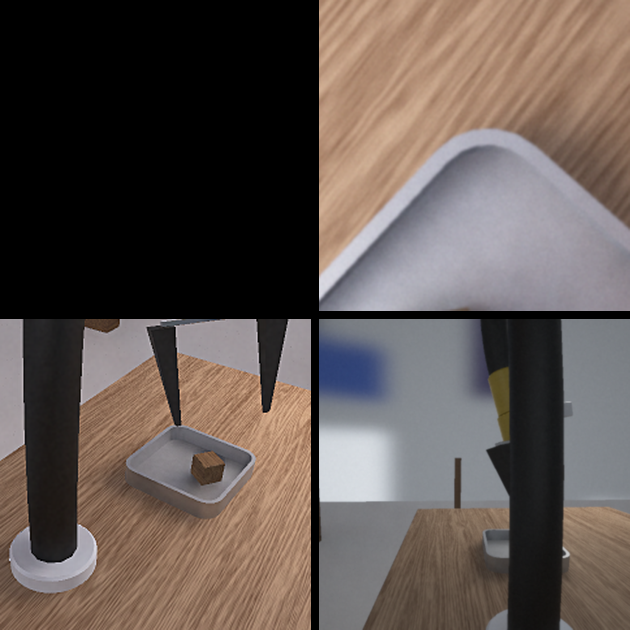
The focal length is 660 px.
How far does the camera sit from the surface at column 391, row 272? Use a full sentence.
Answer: The range from the camera to the surface at column 391, row 272 is 238mm.
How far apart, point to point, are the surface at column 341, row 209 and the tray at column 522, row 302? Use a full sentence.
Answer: distance from the surface at column 341, row 209 to the tray at column 522, row 302 is roughly 73mm
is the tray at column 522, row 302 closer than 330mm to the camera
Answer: yes
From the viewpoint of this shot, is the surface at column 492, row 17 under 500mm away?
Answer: yes
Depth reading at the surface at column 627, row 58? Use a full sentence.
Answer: The range from the camera to the surface at column 627, row 58 is 246mm.
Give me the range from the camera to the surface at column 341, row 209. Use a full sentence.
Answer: The camera depth at the surface at column 341, row 209 is 244mm.
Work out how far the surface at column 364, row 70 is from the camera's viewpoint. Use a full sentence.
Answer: Relative to the camera, the surface at column 364, row 70 sits at a depth of 248mm.
